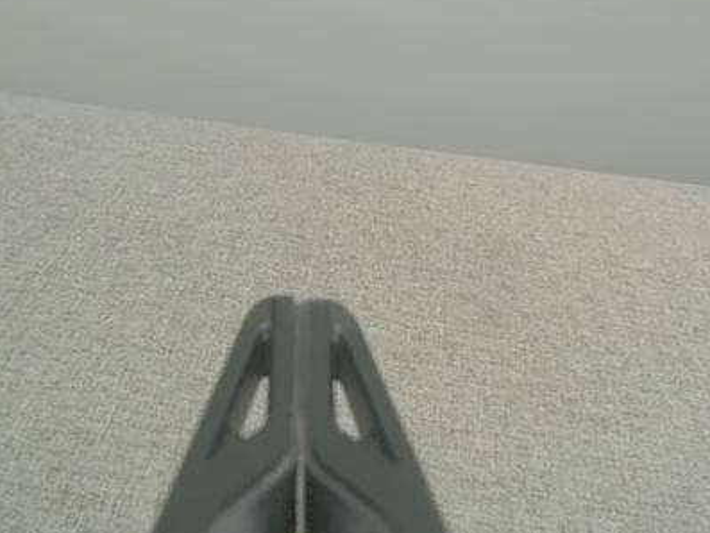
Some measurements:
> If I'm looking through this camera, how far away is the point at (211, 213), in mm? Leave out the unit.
377
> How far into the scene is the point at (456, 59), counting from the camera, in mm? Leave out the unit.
654
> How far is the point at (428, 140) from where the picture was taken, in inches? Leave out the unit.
27.5
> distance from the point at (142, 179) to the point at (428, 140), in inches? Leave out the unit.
13.6
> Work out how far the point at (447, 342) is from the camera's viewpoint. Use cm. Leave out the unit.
32.8
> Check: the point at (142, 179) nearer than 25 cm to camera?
No
